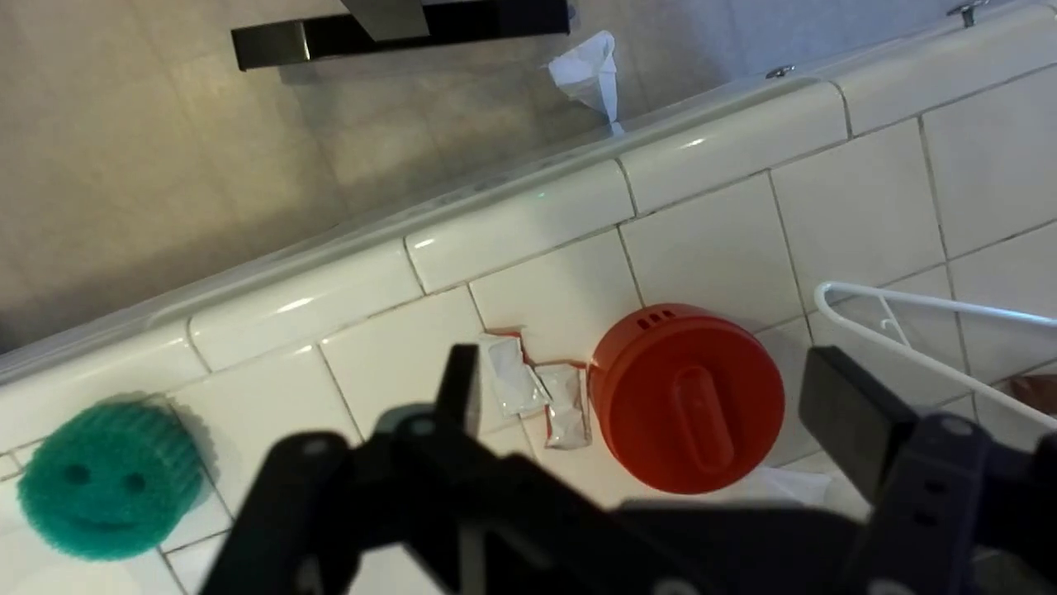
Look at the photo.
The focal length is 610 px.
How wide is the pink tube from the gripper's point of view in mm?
can't see any pink tube

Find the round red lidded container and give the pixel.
<691, 405>

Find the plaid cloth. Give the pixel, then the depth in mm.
no plaid cloth in this image

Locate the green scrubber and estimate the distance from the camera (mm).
<111, 483>, 382 mm

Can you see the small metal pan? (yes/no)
no

